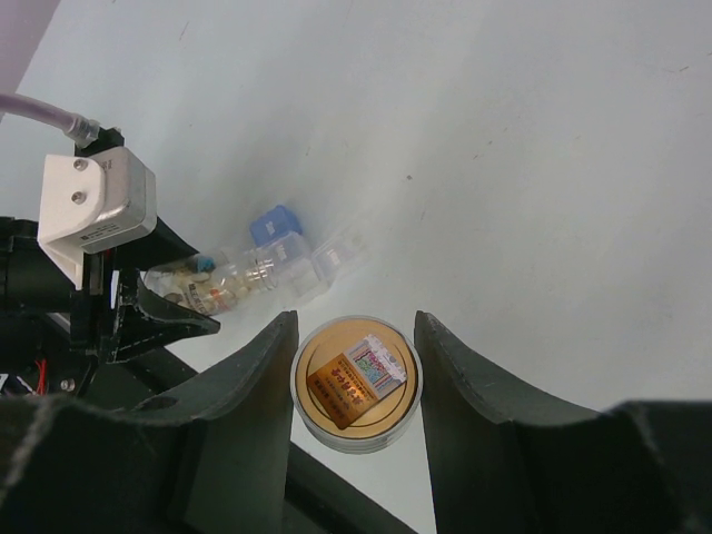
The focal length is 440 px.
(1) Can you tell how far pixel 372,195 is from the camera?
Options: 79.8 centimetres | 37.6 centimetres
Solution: 37.6 centimetres
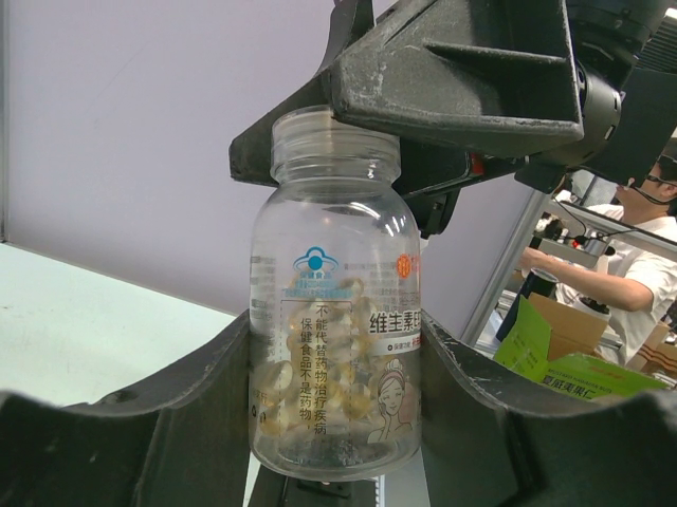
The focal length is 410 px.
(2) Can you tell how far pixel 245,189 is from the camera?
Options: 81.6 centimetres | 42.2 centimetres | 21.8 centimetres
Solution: 81.6 centimetres
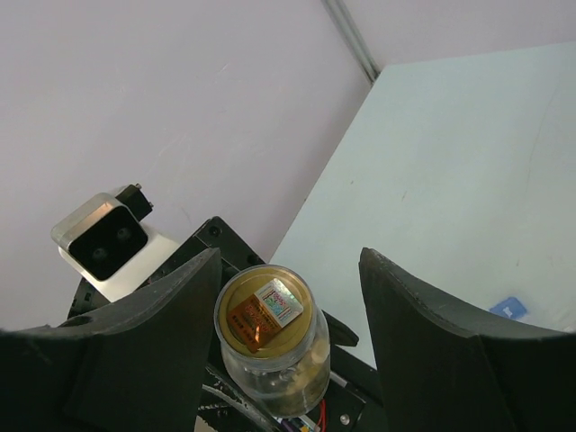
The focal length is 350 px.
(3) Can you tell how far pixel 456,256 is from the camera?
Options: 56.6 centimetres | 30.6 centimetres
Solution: 56.6 centimetres
